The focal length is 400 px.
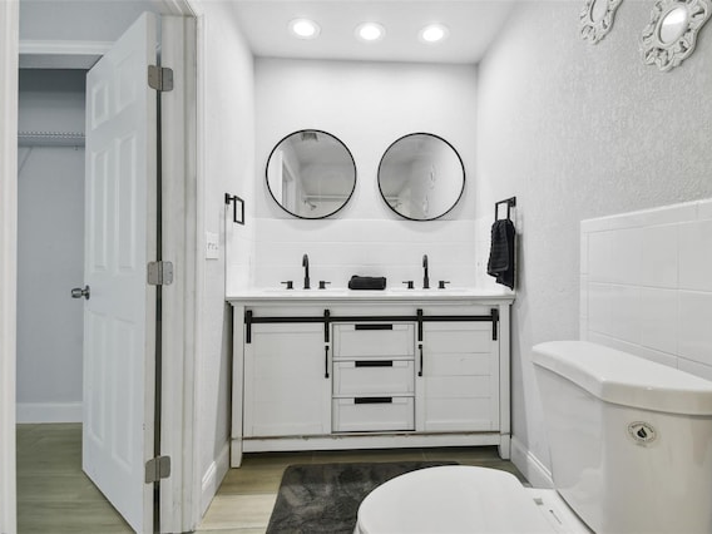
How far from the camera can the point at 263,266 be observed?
274 centimetres

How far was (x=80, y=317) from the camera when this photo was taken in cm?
266

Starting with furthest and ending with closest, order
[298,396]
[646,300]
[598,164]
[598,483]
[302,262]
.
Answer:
[302,262] > [298,396] > [598,164] > [646,300] > [598,483]

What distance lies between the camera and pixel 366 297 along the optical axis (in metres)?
2.14

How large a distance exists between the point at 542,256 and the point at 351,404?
3.99 ft

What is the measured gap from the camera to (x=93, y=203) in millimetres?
1831

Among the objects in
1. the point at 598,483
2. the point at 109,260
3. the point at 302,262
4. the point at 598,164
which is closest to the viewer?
the point at 598,483

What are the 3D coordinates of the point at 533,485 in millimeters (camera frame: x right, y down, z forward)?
(852, 1050, 1930)

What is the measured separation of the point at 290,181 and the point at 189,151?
1.18 m

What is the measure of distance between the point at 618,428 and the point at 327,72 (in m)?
2.65

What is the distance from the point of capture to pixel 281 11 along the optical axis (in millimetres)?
2247

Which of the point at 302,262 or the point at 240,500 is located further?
the point at 302,262

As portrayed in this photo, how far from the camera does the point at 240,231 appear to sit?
236cm

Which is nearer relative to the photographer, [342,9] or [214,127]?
[214,127]

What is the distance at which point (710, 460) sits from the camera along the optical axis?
74 cm

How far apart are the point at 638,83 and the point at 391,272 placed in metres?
1.77

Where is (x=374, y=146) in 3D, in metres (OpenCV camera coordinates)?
(0.13, -0.83, 2.79)

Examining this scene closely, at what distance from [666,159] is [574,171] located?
460 mm

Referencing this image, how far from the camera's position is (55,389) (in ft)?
8.60

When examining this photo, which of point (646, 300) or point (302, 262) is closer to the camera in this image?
point (646, 300)

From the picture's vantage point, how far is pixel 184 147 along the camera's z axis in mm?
1603

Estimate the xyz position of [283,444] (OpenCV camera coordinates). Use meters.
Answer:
(-0.38, 0.93, 2.13)

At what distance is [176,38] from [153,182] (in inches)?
22.9
